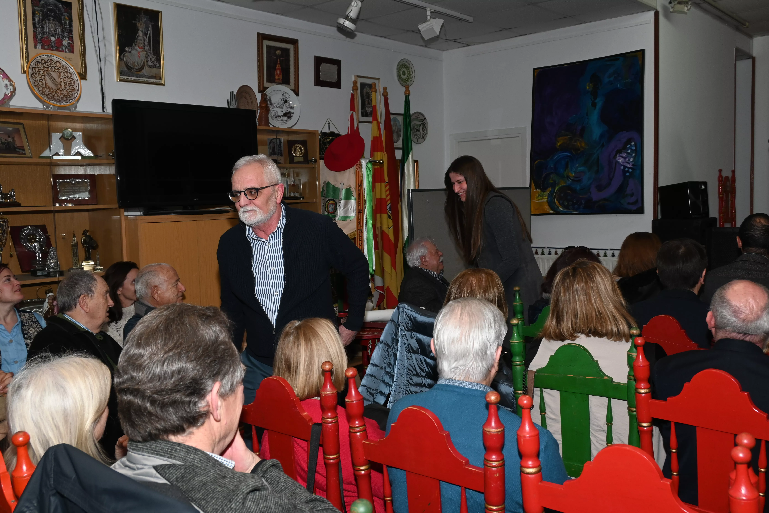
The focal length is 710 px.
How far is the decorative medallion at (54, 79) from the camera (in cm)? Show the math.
Endpoints: (27, 80), (80, 80)
True size ~ 30.3 cm
Size in the image = 80 - 27 = 53 px
Depth = focal length * true size / size in the image = 710 * 30.3 / 53 = 405.9 cm
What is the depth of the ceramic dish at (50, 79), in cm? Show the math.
Endpoints: (27, 80), (80, 80)
True size ~ 30.2 cm
Size in the image = 80 - 27 = 53 px
Depth = focal length * true size / size in the image = 710 * 30.2 / 53 = 404.6 cm
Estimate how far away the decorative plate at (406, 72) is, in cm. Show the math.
Endpoints: (404, 58), (404, 86)
True size ~ 26.4 cm
Size in the image = 86 - 58 = 28 px
Depth = focal length * true size / size in the image = 710 * 26.4 / 28 = 669.4 cm
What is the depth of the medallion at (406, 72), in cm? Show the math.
Endpoints: (405, 58), (405, 86)
True size ~ 26.2 cm
Size in the image = 86 - 58 = 28 px
Depth = focal length * true size / size in the image = 710 * 26.2 / 28 = 664.4 cm
